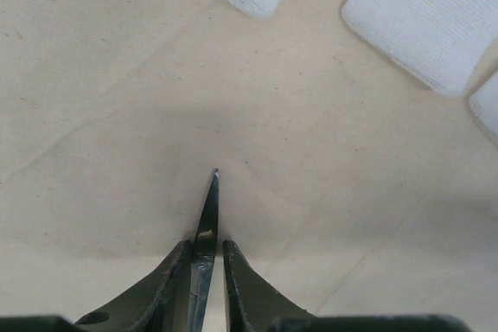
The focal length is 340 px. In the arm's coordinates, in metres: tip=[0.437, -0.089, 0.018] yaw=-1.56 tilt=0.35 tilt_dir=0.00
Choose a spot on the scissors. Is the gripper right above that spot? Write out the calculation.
Scissors: at (205, 246)
Where the gripper would land: (208, 245)
Gap right in the picture ≈ -0.001 m
Gap up in the picture ≈ 0.000 m
Picture right, in the arm's axes = (cos(yaw), sin(yaw)) = (cos(-1.56), sin(-1.56)) = (0.011, -1.000)
Picture up, in the arm's axes = (-sin(yaw), cos(yaw)) = (1.000, 0.011)
Move = gap right * picture right + gap up * picture up = -0.001 * (0.011, -1.000) + 0.000 * (1.000, 0.011) = (0.000, 0.001) m
Target = tip + move = (0.437, -0.089) + (0.000, 0.001) = (0.437, -0.088) m
Distance to move = sqrt(0.000^2 + 0.001^2) = 0.001 m
Lined up (within 0.02 m)? 0.001 < 0.02, so yes
